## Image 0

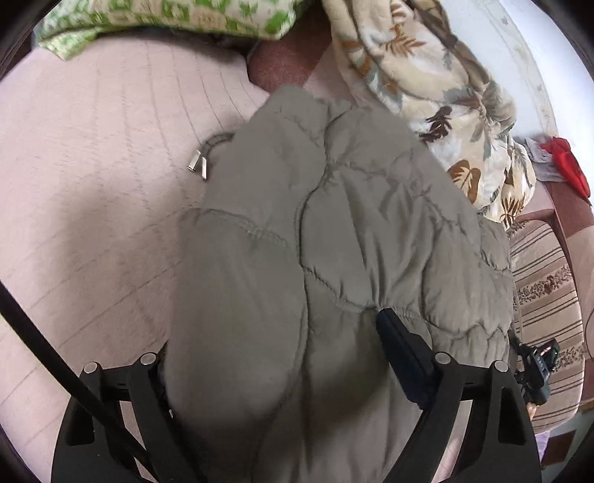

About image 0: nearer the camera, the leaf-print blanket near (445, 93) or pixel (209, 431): pixel (209, 431)
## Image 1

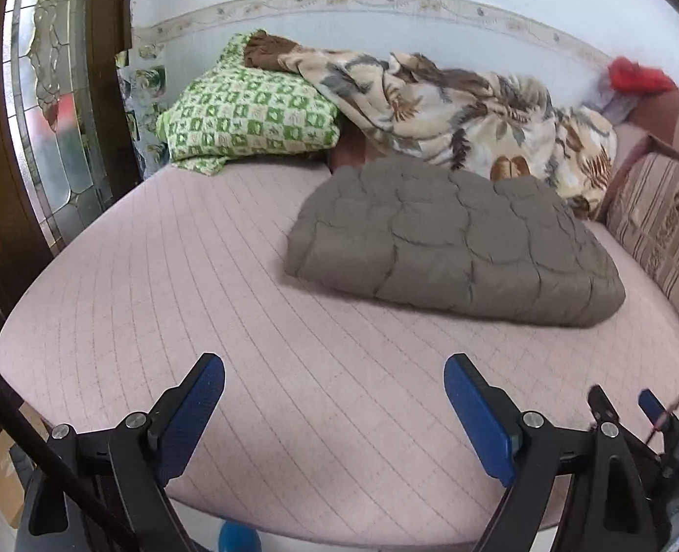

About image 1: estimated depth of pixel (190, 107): 66.1 cm
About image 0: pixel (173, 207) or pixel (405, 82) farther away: pixel (405, 82)
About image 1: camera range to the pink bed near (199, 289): 38.8 cm
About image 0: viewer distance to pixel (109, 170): 13.2 cm
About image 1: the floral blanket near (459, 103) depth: 64.7 cm
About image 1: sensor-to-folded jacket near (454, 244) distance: 34.3 cm
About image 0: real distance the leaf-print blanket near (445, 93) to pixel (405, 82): 10.3 cm
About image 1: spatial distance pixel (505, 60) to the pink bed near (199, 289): 109.0 cm
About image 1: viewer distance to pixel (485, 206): 40.2 cm
